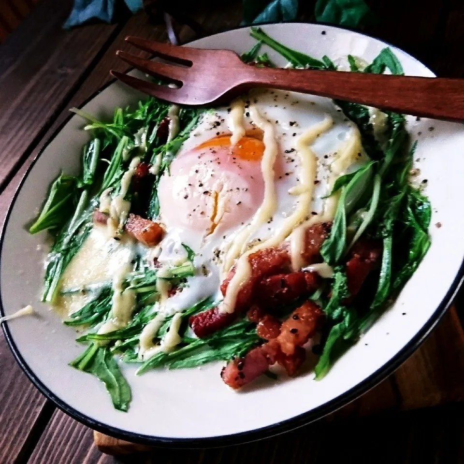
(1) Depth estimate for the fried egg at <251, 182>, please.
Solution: 31.3 centimeters, roughly.
